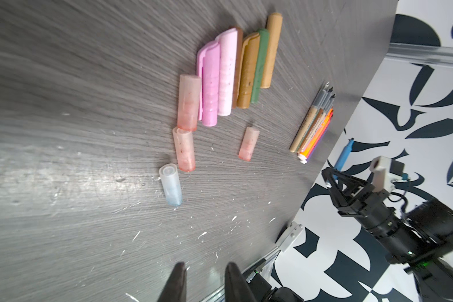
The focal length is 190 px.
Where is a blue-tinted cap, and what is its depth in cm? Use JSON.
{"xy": [171, 185], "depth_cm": 15.8}
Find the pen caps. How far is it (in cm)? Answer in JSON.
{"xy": [223, 75], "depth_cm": 14.7}
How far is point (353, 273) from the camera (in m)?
0.676
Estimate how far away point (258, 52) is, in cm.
16.8
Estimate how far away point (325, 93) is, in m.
0.341
